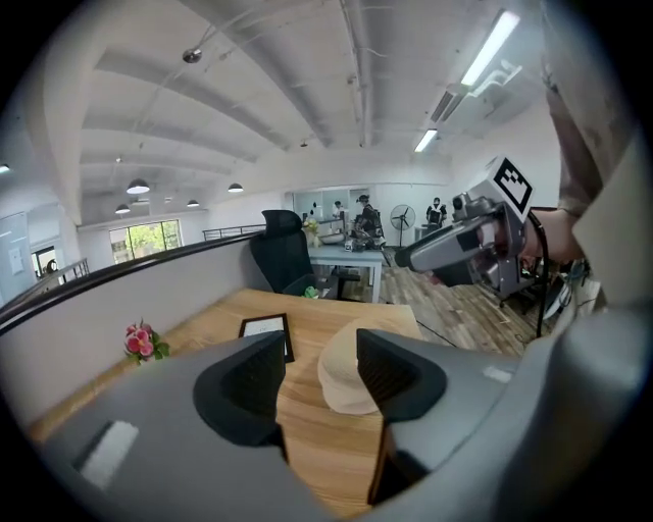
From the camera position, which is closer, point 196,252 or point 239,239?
point 196,252

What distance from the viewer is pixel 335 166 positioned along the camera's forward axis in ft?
15.688

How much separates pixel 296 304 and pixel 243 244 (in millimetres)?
482

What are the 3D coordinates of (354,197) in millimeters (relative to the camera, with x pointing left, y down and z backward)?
(-1073, -2147, -5071)

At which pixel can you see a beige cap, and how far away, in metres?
[338, 379], 0.213 metres

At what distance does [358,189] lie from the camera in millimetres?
4935

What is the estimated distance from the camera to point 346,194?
510.5 centimetres

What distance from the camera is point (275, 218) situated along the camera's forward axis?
0.937m

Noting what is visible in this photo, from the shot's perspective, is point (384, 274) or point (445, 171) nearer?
point (384, 274)

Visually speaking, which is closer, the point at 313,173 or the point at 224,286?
the point at 224,286

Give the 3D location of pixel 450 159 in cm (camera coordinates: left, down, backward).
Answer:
(-425.6, -334.7, -375.0)

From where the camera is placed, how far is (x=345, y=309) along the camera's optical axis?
1.812 ft

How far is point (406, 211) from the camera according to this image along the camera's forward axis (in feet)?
14.637

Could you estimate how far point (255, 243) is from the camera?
2.637 ft

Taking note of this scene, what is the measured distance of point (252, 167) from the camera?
536.1cm

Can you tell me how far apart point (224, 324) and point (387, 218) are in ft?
17.515

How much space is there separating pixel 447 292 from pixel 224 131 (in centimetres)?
623.3

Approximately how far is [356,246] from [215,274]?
1.165 metres
